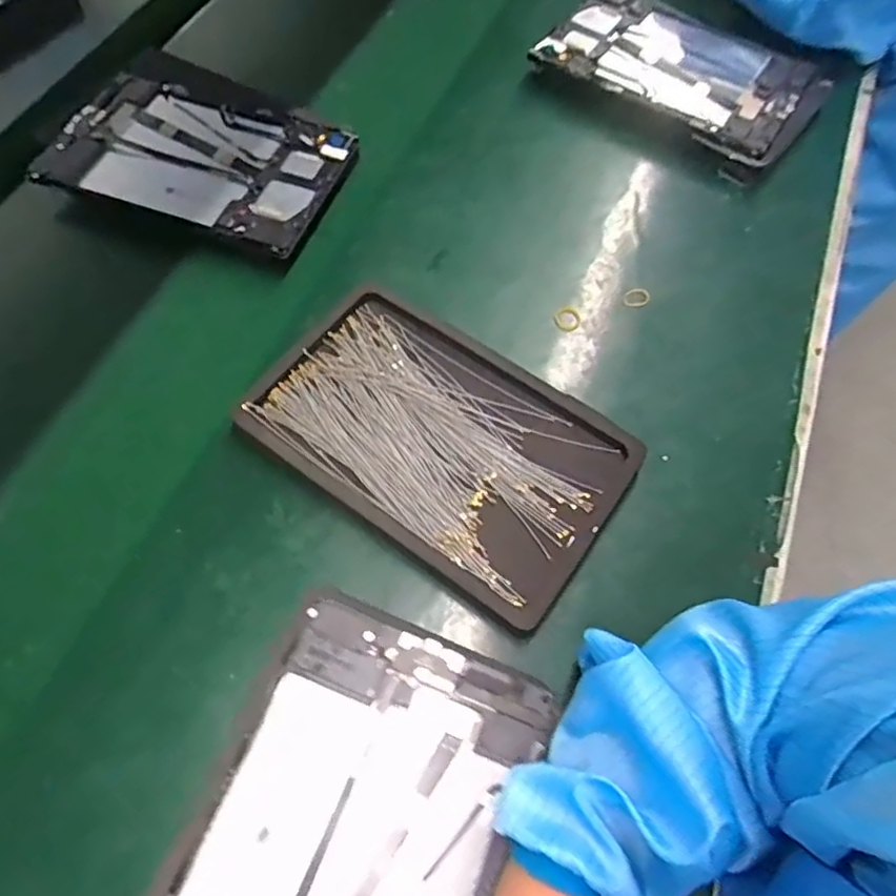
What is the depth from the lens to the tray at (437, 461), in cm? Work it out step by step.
Edge pixels: (289, 351), (580, 566)
True span across the line of sight ≈ 25.0 cm
Span in pixels = √((580 - 289)² + (566 - 351)²) = 362 px
Focal length ≈ 650 px
Depth = focal length × true span / span in pixels = 650 × 25.0 / 362 = 44.9 cm
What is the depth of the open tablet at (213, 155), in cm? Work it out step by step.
Edge pixels: (72, 113), (333, 197)
True span across the line of sight ≈ 24.2 cm
Span in pixels = √((333 - 72)² + (197 - 113)²) = 274 px
Depth = focal length × true span / span in pixels = 650 × 24.2 / 274 = 57.4 cm
